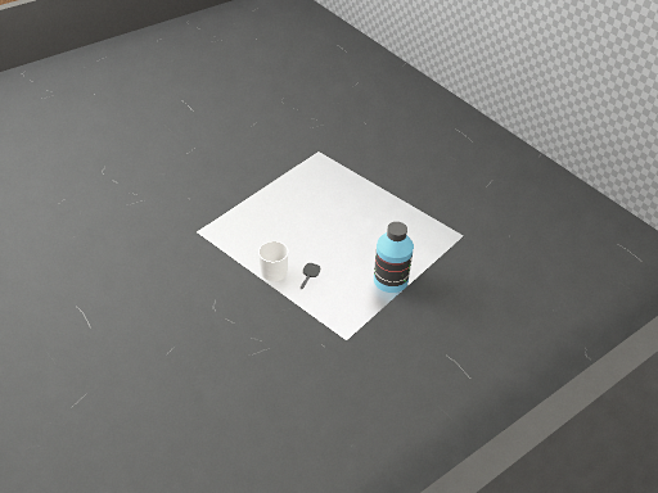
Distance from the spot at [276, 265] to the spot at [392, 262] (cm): 17.8
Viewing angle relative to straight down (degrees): 45
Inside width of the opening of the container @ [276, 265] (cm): 4.4
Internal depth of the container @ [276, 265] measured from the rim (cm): 4.4
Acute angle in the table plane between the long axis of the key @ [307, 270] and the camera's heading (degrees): 20
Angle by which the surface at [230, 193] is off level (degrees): 0
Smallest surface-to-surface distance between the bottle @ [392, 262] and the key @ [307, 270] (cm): 8.5
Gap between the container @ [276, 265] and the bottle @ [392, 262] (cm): 13.5
